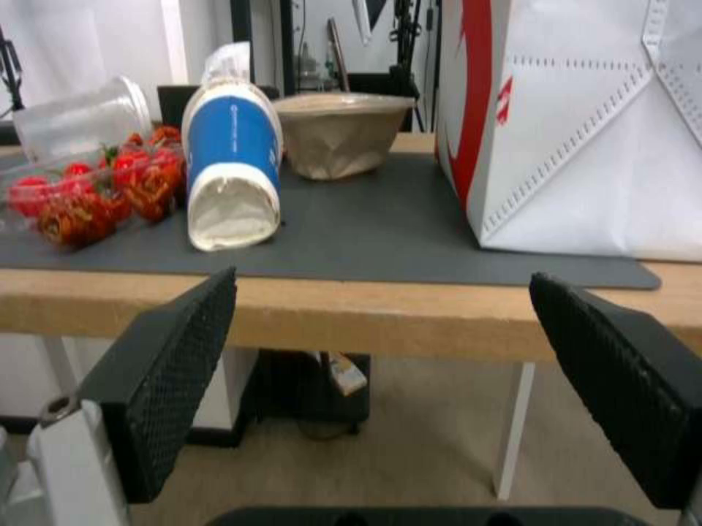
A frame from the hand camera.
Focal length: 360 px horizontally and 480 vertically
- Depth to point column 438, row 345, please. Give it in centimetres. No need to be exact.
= 21
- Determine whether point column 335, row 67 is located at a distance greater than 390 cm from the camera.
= No.
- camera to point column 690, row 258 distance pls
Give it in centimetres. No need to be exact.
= 24
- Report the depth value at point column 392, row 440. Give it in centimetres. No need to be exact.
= 115
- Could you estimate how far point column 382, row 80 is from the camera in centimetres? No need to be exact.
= 280
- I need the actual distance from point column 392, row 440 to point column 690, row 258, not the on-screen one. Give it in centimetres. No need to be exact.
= 102
